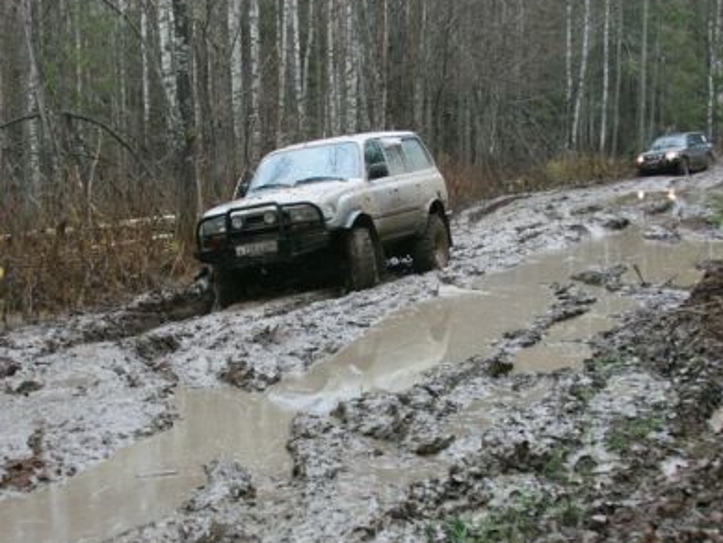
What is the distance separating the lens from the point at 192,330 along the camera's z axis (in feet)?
28.8

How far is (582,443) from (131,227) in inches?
298

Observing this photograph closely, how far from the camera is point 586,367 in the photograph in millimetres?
6937

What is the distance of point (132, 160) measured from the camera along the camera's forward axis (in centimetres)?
1421

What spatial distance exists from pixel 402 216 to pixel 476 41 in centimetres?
1878

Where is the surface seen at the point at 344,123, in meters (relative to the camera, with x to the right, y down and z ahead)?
(-0.41, -3.48, 22.24)

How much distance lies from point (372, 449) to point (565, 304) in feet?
16.0

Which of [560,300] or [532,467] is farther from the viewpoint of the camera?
[560,300]

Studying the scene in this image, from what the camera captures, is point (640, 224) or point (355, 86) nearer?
point (640, 224)

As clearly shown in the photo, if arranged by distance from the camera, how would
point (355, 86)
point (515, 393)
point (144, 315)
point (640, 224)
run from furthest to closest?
point (355, 86) > point (640, 224) > point (144, 315) > point (515, 393)

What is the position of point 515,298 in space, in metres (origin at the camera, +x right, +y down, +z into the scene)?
(1.68, 0.30, 10.42)

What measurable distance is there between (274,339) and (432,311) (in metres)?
2.05

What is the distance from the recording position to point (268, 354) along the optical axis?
781 cm

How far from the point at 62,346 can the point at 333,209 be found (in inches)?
134

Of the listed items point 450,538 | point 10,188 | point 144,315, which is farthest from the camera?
point 10,188

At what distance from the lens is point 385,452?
5.29 meters

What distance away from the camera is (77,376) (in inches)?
276

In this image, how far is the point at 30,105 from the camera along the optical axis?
21551 mm

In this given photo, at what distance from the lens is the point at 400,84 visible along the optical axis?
2506cm

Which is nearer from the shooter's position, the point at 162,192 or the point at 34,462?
the point at 34,462

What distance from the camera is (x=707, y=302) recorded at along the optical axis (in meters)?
8.47

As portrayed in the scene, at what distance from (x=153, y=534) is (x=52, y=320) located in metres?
5.81

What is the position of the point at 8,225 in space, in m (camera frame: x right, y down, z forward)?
(-3.88, -0.50, 10.06)
